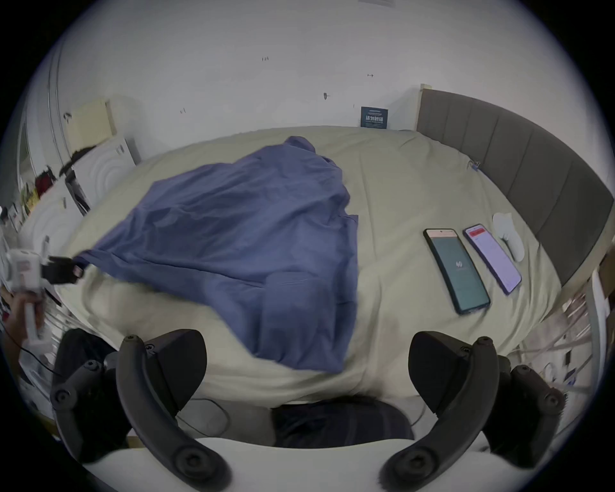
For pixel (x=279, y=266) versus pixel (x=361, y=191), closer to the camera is pixel (x=279, y=266).
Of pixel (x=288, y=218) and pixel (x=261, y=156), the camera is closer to pixel (x=288, y=218).
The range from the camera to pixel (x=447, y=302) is 197mm.
